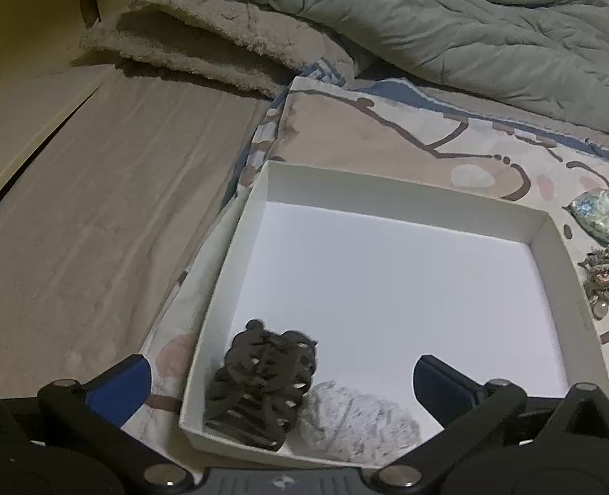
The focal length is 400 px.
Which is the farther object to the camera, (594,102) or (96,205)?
(594,102)

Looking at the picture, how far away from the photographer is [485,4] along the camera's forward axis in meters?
0.74

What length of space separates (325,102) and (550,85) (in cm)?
49.7

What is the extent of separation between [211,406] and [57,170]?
392mm

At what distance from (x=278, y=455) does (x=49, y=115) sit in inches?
22.35

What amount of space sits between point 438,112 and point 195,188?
36.2 cm

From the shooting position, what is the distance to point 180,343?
27.5 centimetres

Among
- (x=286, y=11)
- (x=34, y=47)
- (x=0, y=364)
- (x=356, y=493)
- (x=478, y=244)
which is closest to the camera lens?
(x=356, y=493)

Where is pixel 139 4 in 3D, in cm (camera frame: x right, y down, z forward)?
(-26.8, -41.1, 53.4)

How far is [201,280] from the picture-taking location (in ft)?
1.04

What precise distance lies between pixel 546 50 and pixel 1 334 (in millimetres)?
1012

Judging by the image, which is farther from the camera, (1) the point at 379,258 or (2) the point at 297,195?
(2) the point at 297,195

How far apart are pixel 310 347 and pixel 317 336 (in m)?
0.03

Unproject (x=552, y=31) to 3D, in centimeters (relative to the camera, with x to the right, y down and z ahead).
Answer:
(62.4, -54.5, 74.8)

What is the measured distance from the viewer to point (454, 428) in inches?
2.87

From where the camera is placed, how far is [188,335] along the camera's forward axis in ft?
0.92

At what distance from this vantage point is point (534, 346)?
309 mm

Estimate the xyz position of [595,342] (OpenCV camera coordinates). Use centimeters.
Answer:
(24.7, 7.6, 26.3)

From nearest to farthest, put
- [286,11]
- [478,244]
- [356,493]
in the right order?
[356,493] < [478,244] < [286,11]

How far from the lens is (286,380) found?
23.1cm

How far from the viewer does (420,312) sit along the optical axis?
0.33 metres

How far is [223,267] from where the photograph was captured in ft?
0.93

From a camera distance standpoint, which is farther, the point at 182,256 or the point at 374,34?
the point at 374,34
